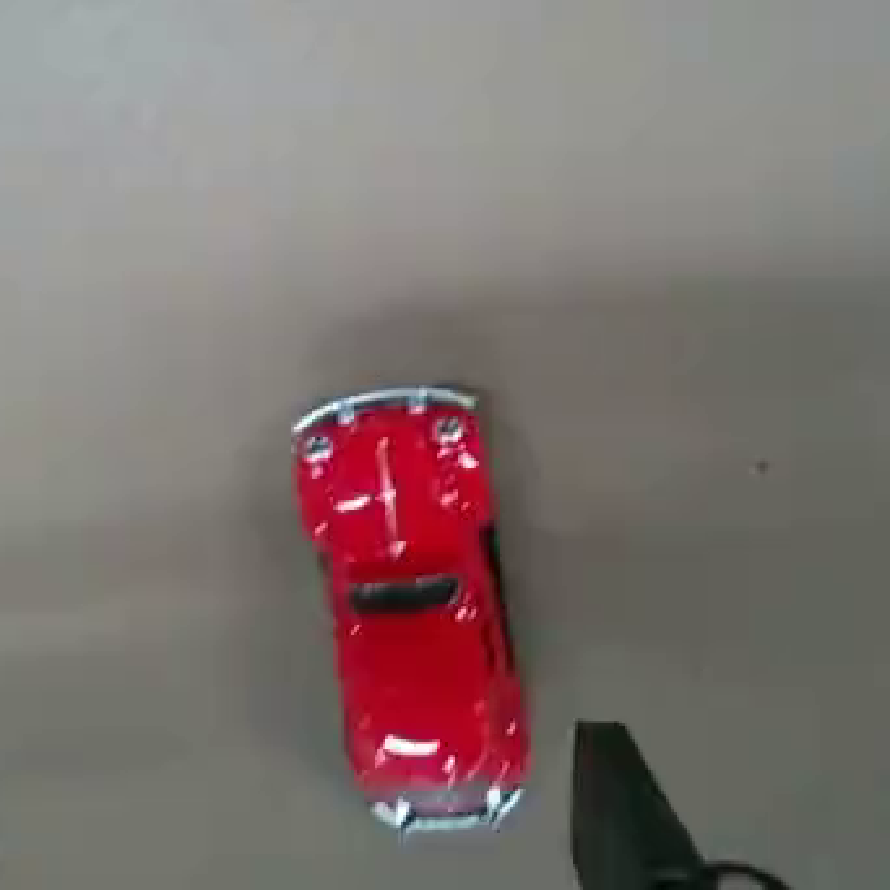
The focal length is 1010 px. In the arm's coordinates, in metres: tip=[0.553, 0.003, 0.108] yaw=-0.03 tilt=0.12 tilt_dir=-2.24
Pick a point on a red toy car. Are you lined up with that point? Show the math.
Red toy car: pixel (412, 618)
Going straight down, the gripper lands at: (334, 546)
Gap right in the picture ≈ 0.018 m
Gap up in the picture ≈ -0.015 m
Picture right, in the arm's axes = (cos(yaw), sin(yaw)) = (cos(-0.03), sin(-0.03)) = (1.000, -0.030)
Picture up, in the arm's axes = (-sin(yaw), cos(yaw)) = (0.030, 1.000)
Move = gap right · picture right + gap up · picture up = 0.018 · (1.000, -0.030) + (-0.015) · (0.030, 1.000) = (0.018, -0.016) m
Goal = tip + move = (0.553, 0.003) + (0.018, -0.016) = (0.571, -0.013) m
Length of the move = √(0.018² + (-0.016)²) = 0.024 m
Lined up (within 0.02 m)? 0.024 ≥ 0.02, so no
